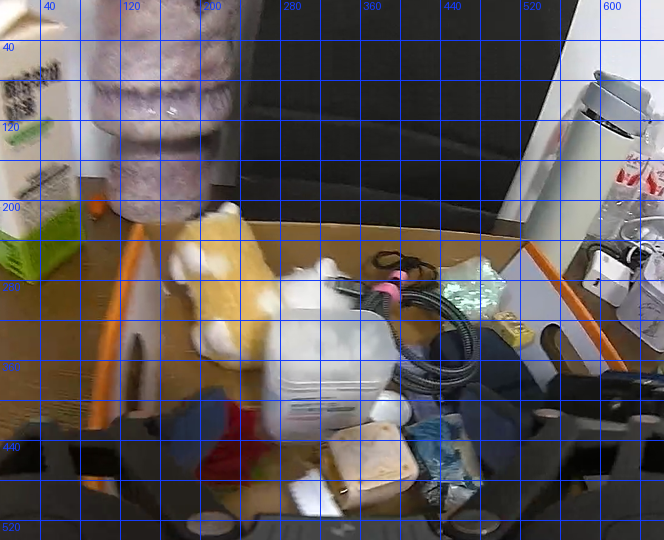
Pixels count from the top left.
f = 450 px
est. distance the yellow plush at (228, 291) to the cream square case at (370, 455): 12.6 cm
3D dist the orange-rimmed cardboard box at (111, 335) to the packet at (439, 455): 19.0 cm
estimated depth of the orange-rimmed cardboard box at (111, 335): 21.5 cm
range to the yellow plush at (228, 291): 26.8 cm
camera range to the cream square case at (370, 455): 23.0 cm
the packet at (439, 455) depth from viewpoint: 23.5 cm
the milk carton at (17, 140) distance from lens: 25.2 cm
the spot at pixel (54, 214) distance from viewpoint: 31.6 cm
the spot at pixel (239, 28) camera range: 35.9 cm
